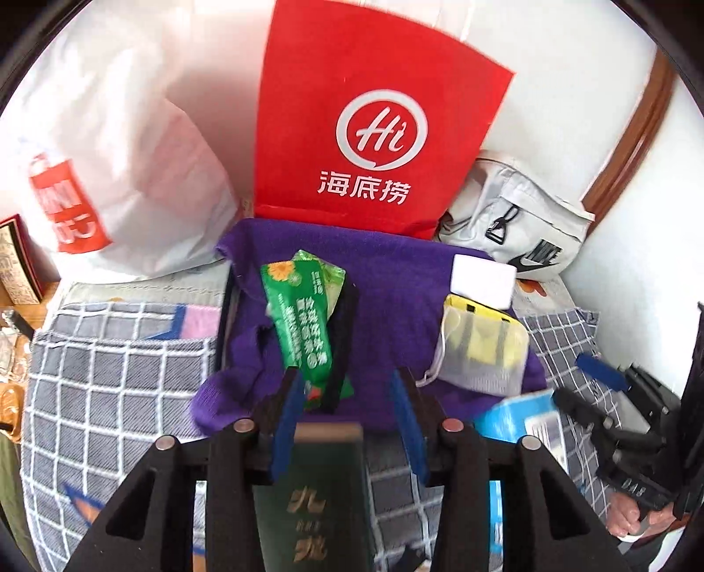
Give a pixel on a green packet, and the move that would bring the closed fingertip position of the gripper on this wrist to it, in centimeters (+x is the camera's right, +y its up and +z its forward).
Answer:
(299,317), offset (-3.9, 2.5, 9.0)

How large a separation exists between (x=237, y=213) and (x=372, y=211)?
15.1 centimetres

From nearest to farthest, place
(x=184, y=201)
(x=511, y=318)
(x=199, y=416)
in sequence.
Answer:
(x=199, y=416)
(x=184, y=201)
(x=511, y=318)

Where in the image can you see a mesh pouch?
(484, 348)

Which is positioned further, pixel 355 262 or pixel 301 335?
pixel 355 262

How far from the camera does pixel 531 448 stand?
61 mm

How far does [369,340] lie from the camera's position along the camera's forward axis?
0.854ft

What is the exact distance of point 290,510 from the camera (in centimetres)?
11.8

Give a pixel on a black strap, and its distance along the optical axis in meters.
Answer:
(343, 348), 0.241 meters

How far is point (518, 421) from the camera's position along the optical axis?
188mm

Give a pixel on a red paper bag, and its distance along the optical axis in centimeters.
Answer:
(374, 110), 18.9 centimeters

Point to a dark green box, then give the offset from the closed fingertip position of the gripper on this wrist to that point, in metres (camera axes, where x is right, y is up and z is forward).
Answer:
(317, 493), offset (-0.017, -0.073, -0.003)

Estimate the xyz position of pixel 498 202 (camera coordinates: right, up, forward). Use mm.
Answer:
(206, 141, 308)

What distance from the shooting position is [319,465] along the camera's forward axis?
138mm

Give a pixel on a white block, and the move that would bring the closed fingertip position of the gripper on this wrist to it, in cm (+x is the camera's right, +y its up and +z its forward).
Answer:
(484, 280), offset (15.7, 6.4, 15.1)

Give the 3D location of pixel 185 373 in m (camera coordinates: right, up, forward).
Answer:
(-0.140, -0.058, 0.199)

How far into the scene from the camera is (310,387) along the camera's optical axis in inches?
8.36

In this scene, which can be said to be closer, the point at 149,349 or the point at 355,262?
the point at 149,349

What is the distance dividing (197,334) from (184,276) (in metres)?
0.07

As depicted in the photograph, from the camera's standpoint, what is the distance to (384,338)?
0.27 metres

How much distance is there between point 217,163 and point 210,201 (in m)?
0.04

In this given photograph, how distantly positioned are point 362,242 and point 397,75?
186 millimetres

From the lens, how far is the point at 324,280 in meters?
0.26
